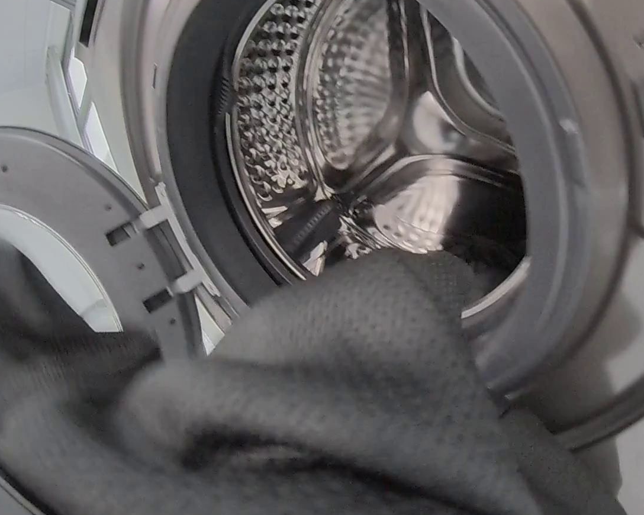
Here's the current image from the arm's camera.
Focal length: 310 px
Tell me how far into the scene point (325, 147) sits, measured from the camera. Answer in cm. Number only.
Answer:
50.9
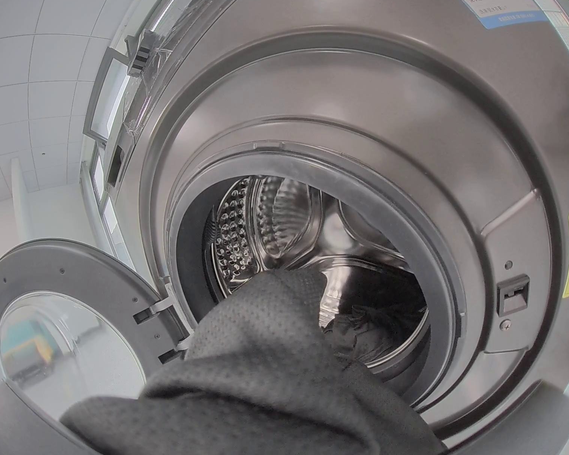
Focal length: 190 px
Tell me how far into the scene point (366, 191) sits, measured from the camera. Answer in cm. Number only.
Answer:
9.8
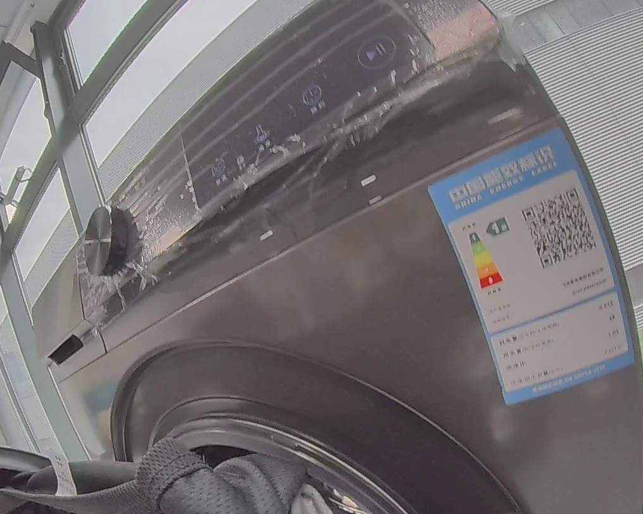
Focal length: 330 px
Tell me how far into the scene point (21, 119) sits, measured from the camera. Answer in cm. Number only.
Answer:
170.6
